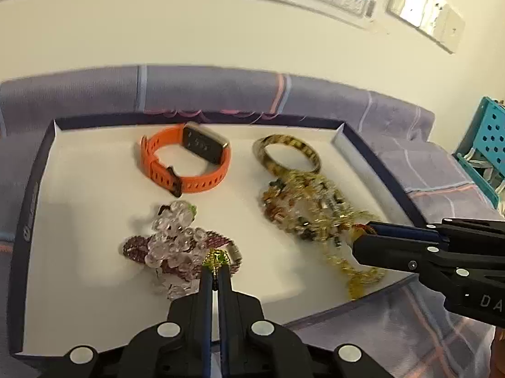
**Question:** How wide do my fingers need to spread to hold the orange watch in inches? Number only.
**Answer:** 2.7

